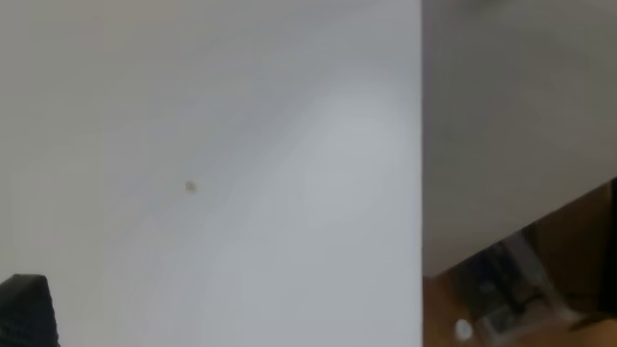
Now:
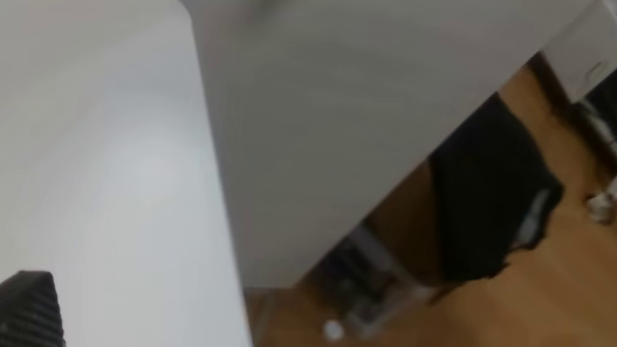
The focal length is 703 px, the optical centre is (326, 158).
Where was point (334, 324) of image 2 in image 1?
[465, 324]
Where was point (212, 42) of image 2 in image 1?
[427, 20]
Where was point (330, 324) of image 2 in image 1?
[462, 323]
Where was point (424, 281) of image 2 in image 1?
[572, 305]
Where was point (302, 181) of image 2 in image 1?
[474, 174]
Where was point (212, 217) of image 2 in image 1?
[411, 190]
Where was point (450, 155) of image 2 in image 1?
out of view
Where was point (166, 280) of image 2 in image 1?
[363, 240]
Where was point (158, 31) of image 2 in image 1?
out of view
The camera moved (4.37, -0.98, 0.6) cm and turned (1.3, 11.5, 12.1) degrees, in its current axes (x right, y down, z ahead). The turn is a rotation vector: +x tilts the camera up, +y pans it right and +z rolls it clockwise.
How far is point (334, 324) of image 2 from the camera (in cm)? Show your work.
Same point in image 1: (465, 324)
Lens distortion: small
With the camera's turn undone = (465, 324) rotated by (-1.3, -11.5, -12.1) degrees = (356, 319)
Shift in x = 356 - 334 = 22 px
Pixels from centre = 356 - 326 = 30 px
Depth = (focal length · move right - pixels from centre · move ahead) / shift = (703 · 4.37 - 30 · 0.6) / 22 = (3072.11 - 18) / 22 = 3054.11 / 22 = 138.8 cm
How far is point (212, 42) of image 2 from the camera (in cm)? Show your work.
Same point in image 1: (427, 20)
Lens distortion: small
With the camera's turn undone = (427, 20) rotated by (-1.3, -11.5, -12.1) degrees = (257, 34)
Shift in x = 257 - 212 = 45 px
Pixels from centre = 257 - 326 = -69 px
Depth = (focal length · move right - pixels from centre · move ahead) / shift = (703 · 4.37 - (-69) · 0.6) / 45 = (3072.11 - (-41.4)) / 45 = 3113.51 / 45 = 69.2 cm
